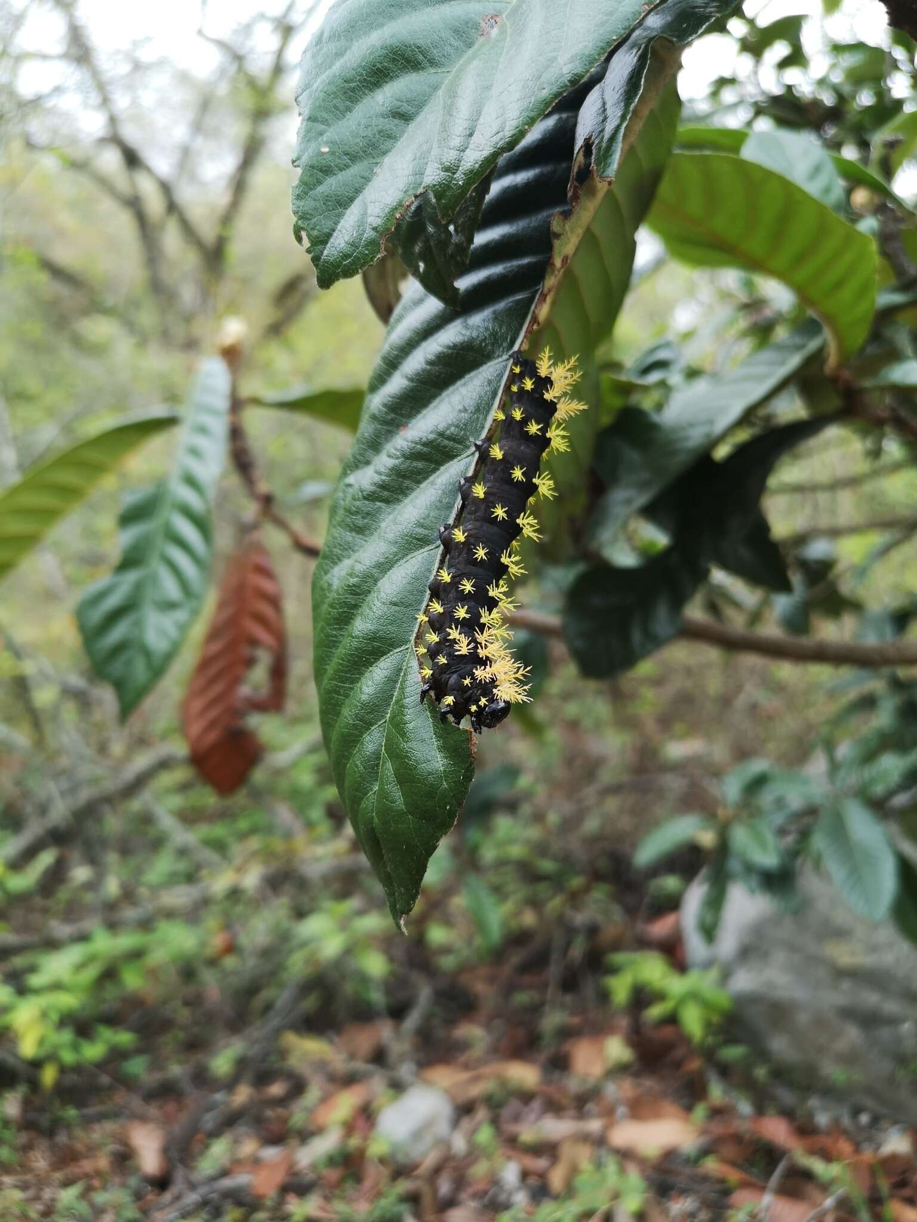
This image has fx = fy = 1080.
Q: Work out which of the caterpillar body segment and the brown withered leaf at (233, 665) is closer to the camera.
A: the caterpillar body segment
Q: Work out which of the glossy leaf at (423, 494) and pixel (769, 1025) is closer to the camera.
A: the glossy leaf at (423, 494)
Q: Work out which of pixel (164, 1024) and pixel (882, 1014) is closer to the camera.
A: pixel (882, 1014)
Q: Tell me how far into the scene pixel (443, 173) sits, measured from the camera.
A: about 0.20 metres
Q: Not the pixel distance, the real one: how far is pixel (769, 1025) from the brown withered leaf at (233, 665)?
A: about 0.33 metres
